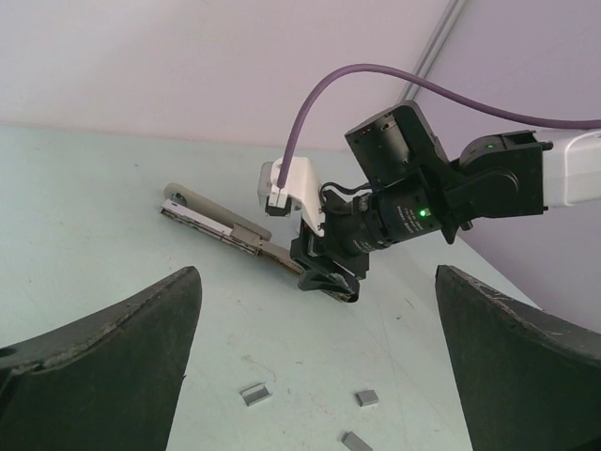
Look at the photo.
<question>For this image, determine the depth of the surface at x=356, y=80. (Unit: cm)</question>
<answer>85.4</answer>
<question>Relative to the camera, is the surface at x=271, y=362 nearer than the surface at x=458, y=29? Answer yes or no.</question>
<answer>Yes.</answer>
<question>hey which is further back, the surface at x=97, y=400 or the surface at x=549, y=172</question>
<answer>surface at x=549, y=172</answer>
